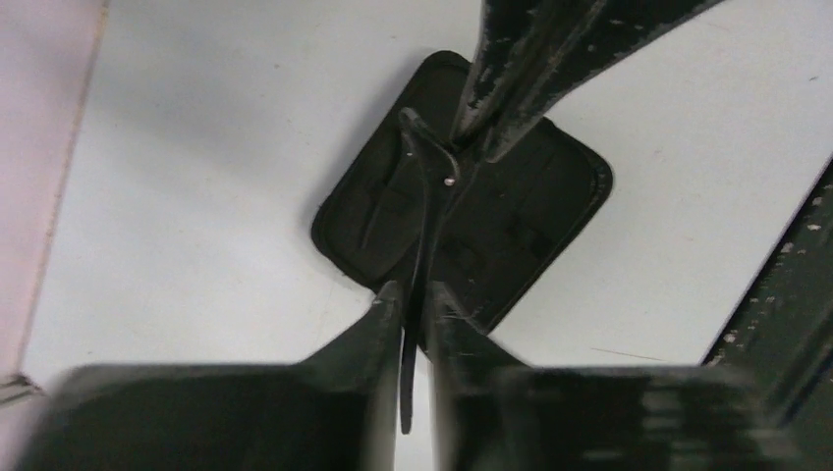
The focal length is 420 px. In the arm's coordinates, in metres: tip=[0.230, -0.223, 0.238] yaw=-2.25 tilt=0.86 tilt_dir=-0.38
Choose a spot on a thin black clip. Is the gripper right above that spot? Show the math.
Thin black clip: at (433, 208)
Spot straight below the gripper: (499, 245)
Error right in the image ≈ 0.014 m (measured in the arm's xy plane; from this camera angle, the point appears left of the landing spot)
Error up in the image ≈ 0.028 m
Image right, in the arm's axes = (cos(yaw), sin(yaw)) = (cos(-2.25), sin(-2.25)) = (-0.628, -0.778)
Image up, in the arm's axes = (-sin(yaw), cos(yaw)) = (0.778, -0.628)
Move = error right * image right + error up * image up = 0.014 * (-0.628, -0.778) + 0.028 * (0.778, -0.628) = (0.013, -0.028) m
Goal = tip + move = (0.230, -0.223) + (0.013, -0.028) = (0.243, -0.251) m
Distance to move = sqrt(0.013^2 + (-0.028)^2) = 0.031 m
Lined up (within 0.02 m)? 0.031 >= 0.02, so no
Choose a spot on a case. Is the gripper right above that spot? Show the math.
Case: at (530, 216)
Spot straight below the gripper: (499, 245)
Error right in the image ≈ 0.025 m
Error up in the image ≈ 0.024 m
Image right, in the arm's axes = (cos(yaw), sin(yaw)) = (cos(-2.25), sin(-2.25)) = (-0.628, -0.778)
Image up, in the arm's axes = (-sin(yaw), cos(yaw)) = (0.778, -0.628)
Move = error right * image right + error up * image up = 0.025 * (-0.628, -0.778) + 0.024 * (0.778, -0.628) = (0.003, -0.035) m
Goal = tip + move = (0.230, -0.223) + (0.003, -0.035) = (0.233, -0.258) m
Distance to move = sqrt(0.003^2 + (-0.035)^2) = 0.035 m
Lined up (within 0.02 m)? 0.035 >= 0.02, so no
